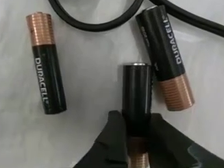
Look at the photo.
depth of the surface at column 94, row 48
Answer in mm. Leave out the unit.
107
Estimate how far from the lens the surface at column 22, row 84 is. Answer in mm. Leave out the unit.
104
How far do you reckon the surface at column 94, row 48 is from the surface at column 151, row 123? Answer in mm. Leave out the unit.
44
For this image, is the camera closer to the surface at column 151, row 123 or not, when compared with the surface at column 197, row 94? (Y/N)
Y.
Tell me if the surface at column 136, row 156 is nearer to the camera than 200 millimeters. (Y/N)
Y.
